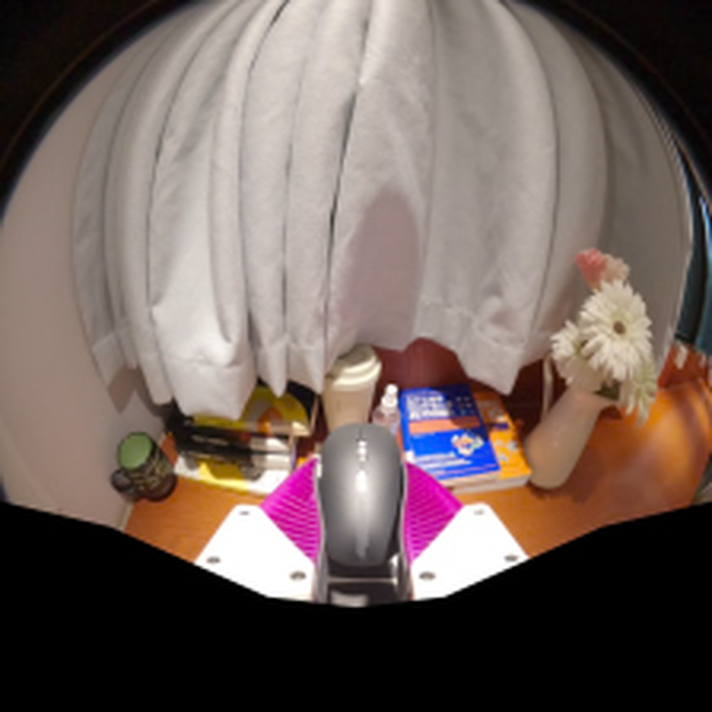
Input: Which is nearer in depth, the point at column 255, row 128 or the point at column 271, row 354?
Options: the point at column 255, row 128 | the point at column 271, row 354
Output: the point at column 255, row 128
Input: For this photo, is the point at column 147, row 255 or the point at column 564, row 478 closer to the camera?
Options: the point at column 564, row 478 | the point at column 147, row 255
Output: the point at column 147, row 255
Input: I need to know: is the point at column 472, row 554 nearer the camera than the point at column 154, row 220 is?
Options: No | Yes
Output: Yes
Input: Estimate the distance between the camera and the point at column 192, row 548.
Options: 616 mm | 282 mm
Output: 282 mm
